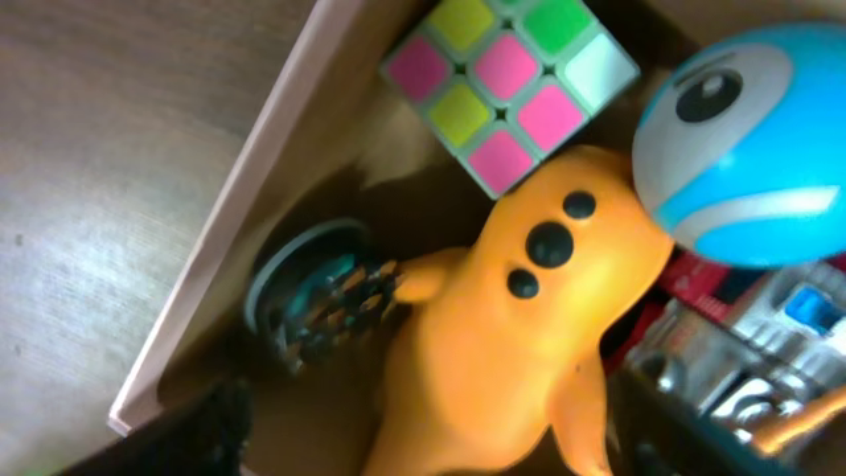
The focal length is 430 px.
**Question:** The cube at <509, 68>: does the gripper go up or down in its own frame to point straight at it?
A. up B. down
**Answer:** A

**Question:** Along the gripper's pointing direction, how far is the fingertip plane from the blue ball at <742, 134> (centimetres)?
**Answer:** 2.3 cm

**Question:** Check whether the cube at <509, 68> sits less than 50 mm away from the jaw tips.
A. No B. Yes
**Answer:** A

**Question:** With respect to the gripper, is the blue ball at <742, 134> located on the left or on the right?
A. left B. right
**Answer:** B

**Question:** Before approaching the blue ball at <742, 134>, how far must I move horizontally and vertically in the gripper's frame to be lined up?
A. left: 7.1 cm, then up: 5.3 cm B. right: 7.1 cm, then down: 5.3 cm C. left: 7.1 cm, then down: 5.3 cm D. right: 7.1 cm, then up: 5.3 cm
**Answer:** D

